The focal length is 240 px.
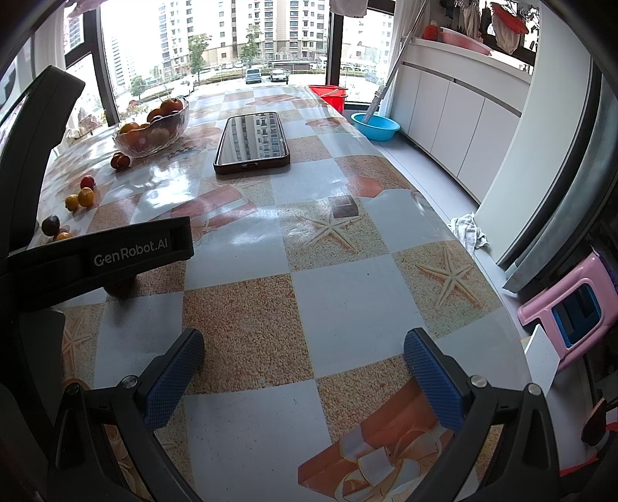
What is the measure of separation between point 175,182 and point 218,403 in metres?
0.204

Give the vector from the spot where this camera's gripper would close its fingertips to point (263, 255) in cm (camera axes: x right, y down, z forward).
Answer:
(-2.6, -4.2, 1.9)

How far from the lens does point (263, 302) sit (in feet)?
0.422

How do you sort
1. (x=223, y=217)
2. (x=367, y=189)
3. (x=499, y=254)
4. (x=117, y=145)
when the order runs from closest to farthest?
(x=223, y=217) < (x=367, y=189) < (x=117, y=145) < (x=499, y=254)

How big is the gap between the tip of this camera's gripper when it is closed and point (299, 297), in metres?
0.018

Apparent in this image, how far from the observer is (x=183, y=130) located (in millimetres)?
269

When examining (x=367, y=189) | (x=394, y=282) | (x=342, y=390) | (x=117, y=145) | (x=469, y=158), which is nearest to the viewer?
(x=342, y=390)

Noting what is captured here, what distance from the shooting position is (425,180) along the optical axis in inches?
46.19

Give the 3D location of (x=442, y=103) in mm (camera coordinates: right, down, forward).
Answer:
(824, -950, 983)

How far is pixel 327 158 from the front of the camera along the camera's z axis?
0.732 feet

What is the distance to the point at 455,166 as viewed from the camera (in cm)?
108.5

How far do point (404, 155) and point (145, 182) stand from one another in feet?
5.121

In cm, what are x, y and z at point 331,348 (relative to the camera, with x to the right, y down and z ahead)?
(1.4, 4.1, 11.2)

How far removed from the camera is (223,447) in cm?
7.9

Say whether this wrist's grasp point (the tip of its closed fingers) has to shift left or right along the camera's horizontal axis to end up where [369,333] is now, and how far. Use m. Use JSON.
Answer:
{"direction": "right", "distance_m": 0.033}

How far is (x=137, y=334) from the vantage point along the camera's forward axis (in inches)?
4.39

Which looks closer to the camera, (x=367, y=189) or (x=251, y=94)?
(x=367, y=189)

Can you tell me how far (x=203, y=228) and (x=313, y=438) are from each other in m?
0.151

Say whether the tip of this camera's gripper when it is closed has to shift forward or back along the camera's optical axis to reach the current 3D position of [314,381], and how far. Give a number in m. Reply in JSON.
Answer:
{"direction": "back", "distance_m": 0.028}

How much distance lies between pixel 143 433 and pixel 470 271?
0.621 feet

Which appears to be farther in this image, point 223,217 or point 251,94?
point 251,94

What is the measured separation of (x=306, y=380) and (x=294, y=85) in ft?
1.987

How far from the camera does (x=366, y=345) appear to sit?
4.41 inches

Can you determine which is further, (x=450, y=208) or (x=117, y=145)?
(x=450, y=208)

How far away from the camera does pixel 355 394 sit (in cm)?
9.6

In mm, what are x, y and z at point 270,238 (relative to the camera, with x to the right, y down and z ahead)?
(-21, -17, 157)

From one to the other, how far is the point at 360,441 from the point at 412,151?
1.744 meters
